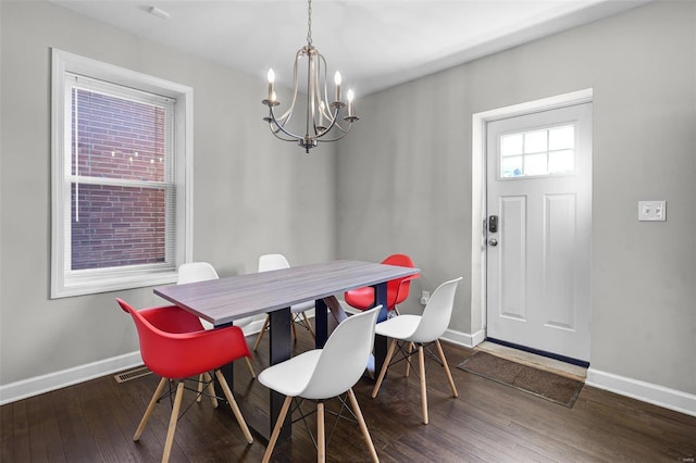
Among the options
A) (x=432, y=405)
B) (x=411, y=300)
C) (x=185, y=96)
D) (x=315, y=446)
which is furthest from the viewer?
(x=411, y=300)

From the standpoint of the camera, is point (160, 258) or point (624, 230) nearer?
point (624, 230)

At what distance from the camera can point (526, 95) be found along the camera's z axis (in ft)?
8.76

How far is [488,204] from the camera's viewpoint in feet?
10.3

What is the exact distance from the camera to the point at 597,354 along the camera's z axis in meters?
2.35

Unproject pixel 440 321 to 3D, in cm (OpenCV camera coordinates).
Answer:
(56, 54, 197)

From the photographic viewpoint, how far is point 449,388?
2.30 metres

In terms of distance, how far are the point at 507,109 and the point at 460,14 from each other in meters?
0.88

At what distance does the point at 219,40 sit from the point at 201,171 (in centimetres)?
111

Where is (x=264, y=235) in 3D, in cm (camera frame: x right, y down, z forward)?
(-89, 4, 354)

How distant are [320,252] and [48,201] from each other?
8.36 feet

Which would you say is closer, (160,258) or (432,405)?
(432,405)

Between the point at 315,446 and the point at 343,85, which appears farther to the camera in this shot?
the point at 343,85

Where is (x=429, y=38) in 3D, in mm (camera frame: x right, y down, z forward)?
(654, -1559, 2668)

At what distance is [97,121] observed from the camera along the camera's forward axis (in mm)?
2662

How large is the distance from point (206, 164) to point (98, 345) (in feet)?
5.54

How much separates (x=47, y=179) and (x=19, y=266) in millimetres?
606

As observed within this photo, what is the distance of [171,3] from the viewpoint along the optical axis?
7.46 ft

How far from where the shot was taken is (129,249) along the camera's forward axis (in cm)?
285

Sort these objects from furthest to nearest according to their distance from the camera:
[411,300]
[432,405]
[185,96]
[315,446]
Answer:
[411,300]
[185,96]
[432,405]
[315,446]

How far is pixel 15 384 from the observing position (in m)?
2.16

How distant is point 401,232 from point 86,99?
2995mm

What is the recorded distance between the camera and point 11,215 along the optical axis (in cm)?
215
